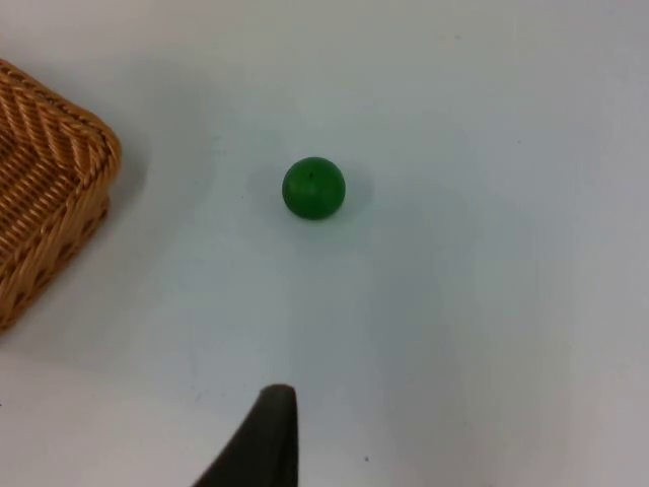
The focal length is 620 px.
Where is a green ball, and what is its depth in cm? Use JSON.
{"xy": [314, 183], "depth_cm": 42.0}
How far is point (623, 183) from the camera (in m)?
0.449
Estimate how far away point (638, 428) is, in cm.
37.5
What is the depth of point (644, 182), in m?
0.449
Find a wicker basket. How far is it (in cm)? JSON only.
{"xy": [59, 154], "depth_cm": 45.2}
